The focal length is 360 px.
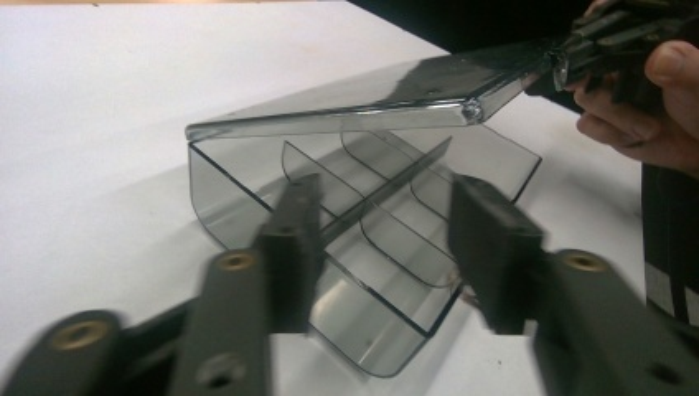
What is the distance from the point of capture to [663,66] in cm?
19.3

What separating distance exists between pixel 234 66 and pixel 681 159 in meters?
0.35

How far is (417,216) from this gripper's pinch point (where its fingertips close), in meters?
0.12

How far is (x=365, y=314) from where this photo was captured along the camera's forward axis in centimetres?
16.1

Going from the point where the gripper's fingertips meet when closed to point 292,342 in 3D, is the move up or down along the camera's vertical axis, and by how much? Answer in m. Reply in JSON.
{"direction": "down", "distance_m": 0.052}

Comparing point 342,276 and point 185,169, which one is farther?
point 185,169

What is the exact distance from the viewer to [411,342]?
158 millimetres

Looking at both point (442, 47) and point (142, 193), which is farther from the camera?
point (442, 47)

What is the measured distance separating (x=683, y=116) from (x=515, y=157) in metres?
0.13

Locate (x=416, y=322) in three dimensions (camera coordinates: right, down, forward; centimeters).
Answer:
(3.2, 5.8, 16.5)

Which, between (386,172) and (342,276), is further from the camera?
(386,172)

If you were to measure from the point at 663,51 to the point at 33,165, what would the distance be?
333 millimetres

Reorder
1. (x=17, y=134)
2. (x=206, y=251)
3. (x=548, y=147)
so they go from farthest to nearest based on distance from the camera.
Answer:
(x=548, y=147), (x=17, y=134), (x=206, y=251)

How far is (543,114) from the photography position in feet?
1.51

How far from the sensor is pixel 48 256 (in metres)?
0.14

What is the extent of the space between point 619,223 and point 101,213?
36.5 cm

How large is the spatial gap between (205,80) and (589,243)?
0.32 m

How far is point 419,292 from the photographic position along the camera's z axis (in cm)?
18.0

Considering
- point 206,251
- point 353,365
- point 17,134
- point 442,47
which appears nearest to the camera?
point 353,365

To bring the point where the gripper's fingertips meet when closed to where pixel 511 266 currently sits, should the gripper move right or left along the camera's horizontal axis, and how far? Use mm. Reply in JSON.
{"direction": "right", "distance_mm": 20}

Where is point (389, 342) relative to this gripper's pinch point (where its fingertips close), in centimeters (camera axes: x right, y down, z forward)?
(0.8, 5.6, 4.2)

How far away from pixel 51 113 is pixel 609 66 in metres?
0.33

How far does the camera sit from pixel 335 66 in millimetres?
381

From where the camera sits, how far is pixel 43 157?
179 millimetres

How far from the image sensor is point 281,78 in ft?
1.06

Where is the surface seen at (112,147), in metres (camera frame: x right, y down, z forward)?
(-0.131, -0.028, 0.198)

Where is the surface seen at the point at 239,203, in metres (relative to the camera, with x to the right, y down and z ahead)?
(-0.057, 0.003, 0.190)
